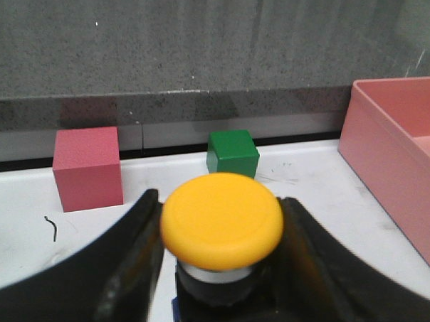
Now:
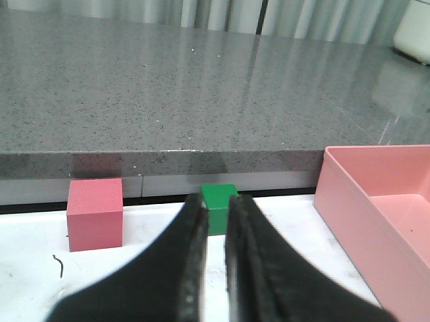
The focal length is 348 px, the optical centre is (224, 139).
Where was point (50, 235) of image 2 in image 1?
[40, 194]
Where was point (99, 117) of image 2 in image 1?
[85, 57]
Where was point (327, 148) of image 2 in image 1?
[355, 82]
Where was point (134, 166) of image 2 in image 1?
[130, 112]
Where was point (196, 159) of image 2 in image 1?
[202, 102]
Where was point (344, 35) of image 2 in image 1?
out of view
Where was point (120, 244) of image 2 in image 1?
[121, 202]
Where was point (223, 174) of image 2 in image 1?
[234, 119]
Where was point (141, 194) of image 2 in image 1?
[142, 145]
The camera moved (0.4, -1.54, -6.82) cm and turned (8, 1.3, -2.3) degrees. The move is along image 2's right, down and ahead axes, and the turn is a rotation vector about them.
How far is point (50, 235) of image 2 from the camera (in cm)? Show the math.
Same point in image 1: (40, 194)
Lens distortion: small
Without the rotation = (40, 194) rotated by (-8, -1.3, 2.3) degrees = (21, 238)
Disparity in x = 21 - 50 = -29 px
Pixels from centre = 21 - 224 = -203 px
Depth = (focal length * move right - pixels from centre * move ahead) / disparity = (348 * 0.4 - (-203) * (-6.82)) / (-29) = (139.2 - 1384.46) / (-29) = -1245.26 / (-29) = 42.9 cm
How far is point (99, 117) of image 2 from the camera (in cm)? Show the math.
Same point in image 1: (85, 57)
Lens distortion: small
Without the rotation = (85, 57) rotated by (-8, -1.3, 2.3) degrees = (82, 101)
Disparity in x = 82 - 99 = -17 px
Pixels from centre = 82 - 224 = -142 px
Depth = (focal length * move right - pixels from centre * move ahead) / disparity = (348 * 0.4 - (-142) * (-6.82)) / (-17) = (139.2 - 968.44) / (-17) = -829.24 / (-17) = 48.8 cm
